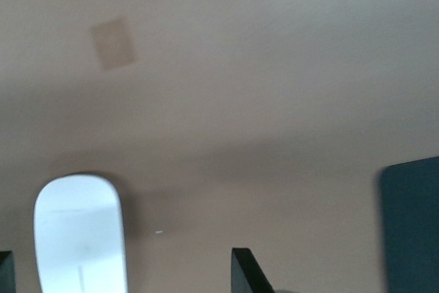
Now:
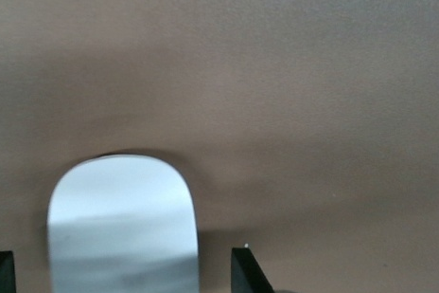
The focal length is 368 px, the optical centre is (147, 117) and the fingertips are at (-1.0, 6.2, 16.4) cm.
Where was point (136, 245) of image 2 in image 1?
[87, 227]
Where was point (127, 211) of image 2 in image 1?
[83, 207]
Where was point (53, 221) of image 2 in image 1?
[37, 213]
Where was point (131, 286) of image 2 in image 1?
[83, 252]
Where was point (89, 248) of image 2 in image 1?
[59, 230]
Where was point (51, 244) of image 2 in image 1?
[36, 226]
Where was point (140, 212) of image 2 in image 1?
[90, 208]
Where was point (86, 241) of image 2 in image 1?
[58, 225]
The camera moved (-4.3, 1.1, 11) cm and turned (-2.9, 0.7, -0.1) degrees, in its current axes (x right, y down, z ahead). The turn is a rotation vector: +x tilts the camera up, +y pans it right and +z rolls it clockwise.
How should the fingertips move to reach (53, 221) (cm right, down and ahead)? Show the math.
In image 1: (37, 213)
Lens distortion: small
With the camera's turn undone = (37, 213) rotated by (2.9, -0.7, 0.1) degrees = (33, 193)
Parallax in y = 193 − 221 = -28 px
Pixels from centre = 193 − 117 = 76 px
Depth = (focal length × move down − pixels from centre × move ahead) ÷ parallax = (368 × 1.1 − 76 × 11) ÷ (-28) = (404.8 − 836) ÷ (-28) = -431.2 ÷ (-28) = 15.4 cm
Right of the camera = (x − centre x) × depth ÷ focal length = (53 − 147) × 15.4 ÷ 368 = -3.9 cm
Down from the camera = (y − centre y) × depth ÷ focal length = (221 − 117) × 15.4 ÷ 368 = 4.4 cm
From the fingertips = (right, down, depth) − fingertips = (-3.9, 4.4, 15.4) − (-1.0, 6.2, 16.4) = (-2.9, -1.8, -1.0) cm
Between the fingers? no
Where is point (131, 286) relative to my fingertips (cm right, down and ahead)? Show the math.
In image 1: (83, 252)
Lens distortion: small
With the camera's turn undone = (83, 252) rotated by (2.9, -0.7, 0.1) degrees = (79, 231)
Parallax in y = 231 − 286 = -55 px
Pixels from centre = 231 − 117 = 114 px
Depth = (focal length × move down − pixels from centre × move ahead) ÷ parallax = (368 × 1.1 − 114 × 11) ÷ (-55) = (404.8 − 1254) ÷ (-55) = -849.2 ÷ (-55) = 15.4 cm
Right of the camera = (x − centre x) × depth ÷ focal length = (131 − 147) × 15.4 ÷ 368 = -0.7 cm
Down from the camera = (y − centre y) × depth ÷ focal length = (286 − 117) × 15.4 ÷ 368 = 7.1 cm
From the fingertips = (right, down, depth) − fingertips = (-0.7, 7.1, 15.4) − (-1.0, 6.2, 16.4) = (0.3, 0.9, -1.0) cm
Between the fingers? yes
